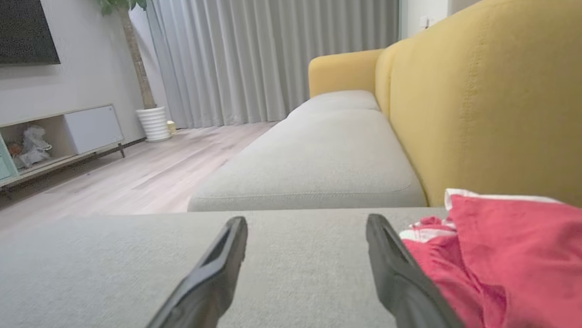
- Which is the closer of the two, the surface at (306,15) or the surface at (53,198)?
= surface at (53,198)
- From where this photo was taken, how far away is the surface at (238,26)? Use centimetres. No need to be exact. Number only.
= 374
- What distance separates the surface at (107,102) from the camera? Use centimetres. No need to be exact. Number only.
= 317
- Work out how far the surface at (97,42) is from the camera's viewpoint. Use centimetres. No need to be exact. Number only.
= 310
